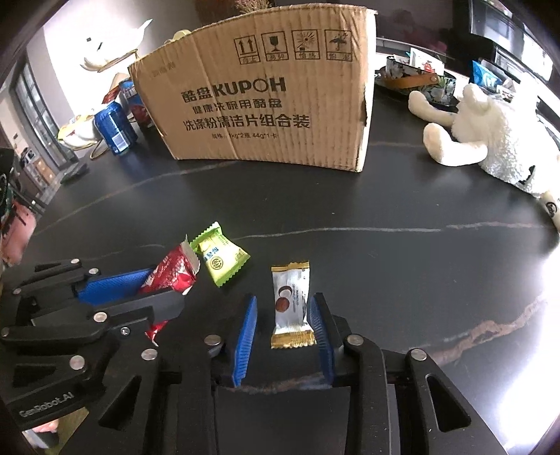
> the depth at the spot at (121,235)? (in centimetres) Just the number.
19.5
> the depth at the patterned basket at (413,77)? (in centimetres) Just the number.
23.0
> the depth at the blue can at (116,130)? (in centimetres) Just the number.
27.0
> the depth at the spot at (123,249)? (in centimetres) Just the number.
18.3
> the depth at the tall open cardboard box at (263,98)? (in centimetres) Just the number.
14.4
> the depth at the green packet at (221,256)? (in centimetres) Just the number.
15.0
